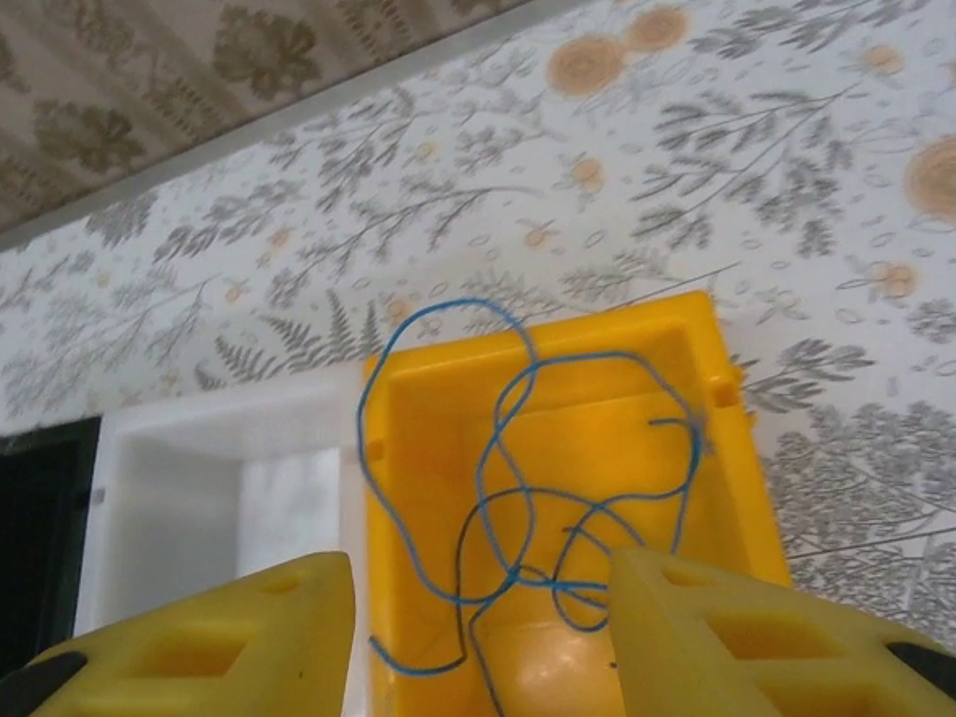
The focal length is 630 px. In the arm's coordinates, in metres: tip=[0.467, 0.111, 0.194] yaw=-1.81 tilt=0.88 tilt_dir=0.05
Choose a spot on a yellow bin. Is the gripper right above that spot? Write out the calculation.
Yellow bin: at (582, 440)
Where the gripper would land: (626, 589)
Gap right in the image ≈ -0.012 m
Gap up in the image ≈ 0.060 m
Image right, in the arm's axes = (cos(yaw), sin(yaw)) = (cos(-1.81), sin(-1.81)) = (-0.237, -0.972)
Image up, in the arm's axes = (-sin(yaw), cos(yaw)) = (0.972, -0.237)
Move = gap right × image right + gap up × image up = -0.012 × (-0.237, -0.972) + 0.060 × (0.972, -0.237) = (0.061, -0.003) m
Goal = tip + move = (0.467, 0.111) + (0.061, -0.003) = (0.528, 0.108) m
Distance to move = √(0.061² + (-0.003)²) = 0.061 m
Lined up (within 0.02 m)? 0.061 ≥ 0.02, so no
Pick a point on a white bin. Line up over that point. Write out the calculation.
White bin: at (218, 485)
Where the gripper would land: (626, 589)
Gap right in the image ≈ -0.184 m
Gap up in the image ≈ 0.051 m
Image right, in the arm's axes = (cos(yaw), sin(yaw)) = (cos(-1.81), sin(-1.81)) = (-0.237, -0.972)
Image up, in the arm's axes = (-sin(yaw), cos(yaw)) = (0.972, -0.237)
Move = gap right × image right + gap up × image up = -0.184 × (-0.237, -0.972) + 0.051 × (0.972, -0.237) = (0.093, 0.167) m
Goal = tip + move = (0.467, 0.111) + (0.093, 0.167) = (0.560, 0.278) m
Distance to move = √(0.093² + 0.167²) = 0.191 m
Lined up before moving (within 0.02 m)? 0.191 ≥ 0.02, so no
